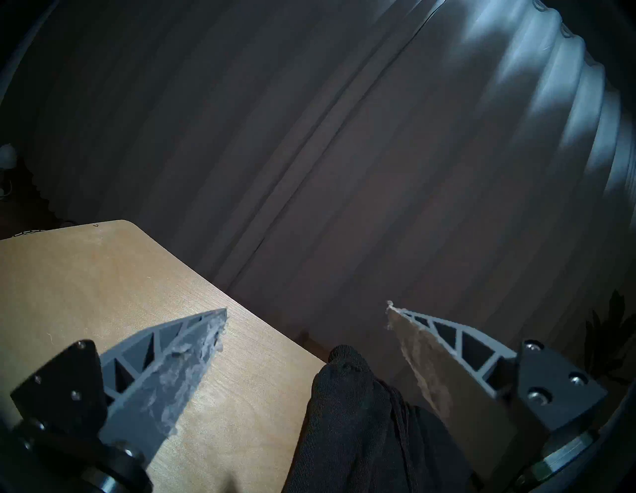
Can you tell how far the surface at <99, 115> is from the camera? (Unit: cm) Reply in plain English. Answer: The picture puts the surface at <99, 115> at a depth of 97.3 cm.
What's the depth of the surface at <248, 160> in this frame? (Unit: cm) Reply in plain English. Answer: Looking through the camera, the surface at <248, 160> is about 97.0 cm away.
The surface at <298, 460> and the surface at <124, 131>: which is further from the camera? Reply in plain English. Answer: For the surface at <298, 460> versus the surface at <124, 131>, the deeper object is the surface at <124, 131>.
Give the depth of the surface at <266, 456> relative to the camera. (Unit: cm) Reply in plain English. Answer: The distance between the camera and the surface at <266, 456> comes out to 20.0 cm.
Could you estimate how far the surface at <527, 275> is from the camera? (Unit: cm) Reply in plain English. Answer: The estimated depth of the surface at <527, 275> from the camera is 96.3 cm.
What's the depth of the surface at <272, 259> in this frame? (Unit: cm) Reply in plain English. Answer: Measured from the camera, the surface at <272, 259> is 105.7 cm away.
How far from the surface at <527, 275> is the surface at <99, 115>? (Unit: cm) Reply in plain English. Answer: The distance separating the surface at <99, 115> and the surface at <527, 275> is roughly 219.4 cm.
